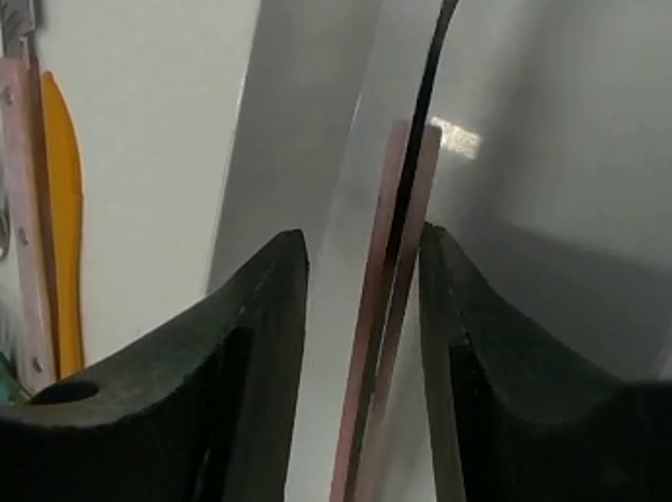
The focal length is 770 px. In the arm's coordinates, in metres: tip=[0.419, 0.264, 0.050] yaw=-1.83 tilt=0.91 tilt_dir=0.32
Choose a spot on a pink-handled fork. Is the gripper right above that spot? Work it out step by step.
Pink-handled fork: at (435, 63)
Going straight down, the gripper lands at: (366, 241)
Gap right in the image ≈ 0.010 m
Gap up in the image ≈ 0.035 m
Image right, in the arm's axes = (cos(yaw), sin(yaw)) = (cos(-1.83), sin(-1.83)) = (-0.256, -0.967)
Image up, in the arm's axes = (-sin(yaw), cos(yaw)) = (0.967, -0.256)
Move = gap right × image right + gap up × image up = 0.010 × (-0.256, -0.967) + 0.035 × (0.967, -0.256) = (0.031, -0.019) m
Goal = tip + move = (0.419, 0.264) + (0.031, -0.019) = (0.450, 0.245) m
Distance to move = √(0.031² + (-0.019)²) = 0.036 m
Lined up (within 0.02 m)? 0.036 ≥ 0.02, so no
